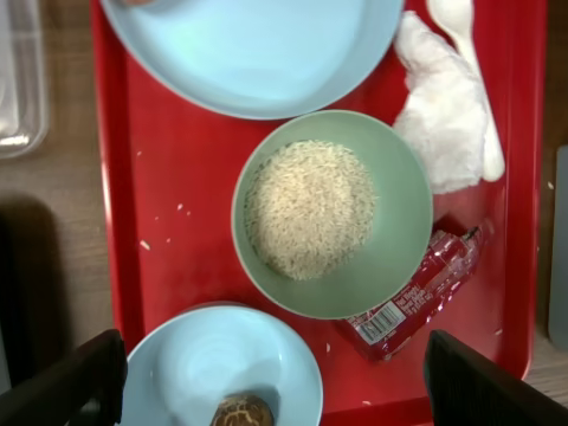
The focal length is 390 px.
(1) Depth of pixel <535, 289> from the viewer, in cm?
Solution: 29.1 centimeters
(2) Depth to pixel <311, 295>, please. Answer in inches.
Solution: 9.6 inches
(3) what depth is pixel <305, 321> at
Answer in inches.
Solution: 10.6 inches
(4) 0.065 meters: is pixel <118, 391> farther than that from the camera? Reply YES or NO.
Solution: YES
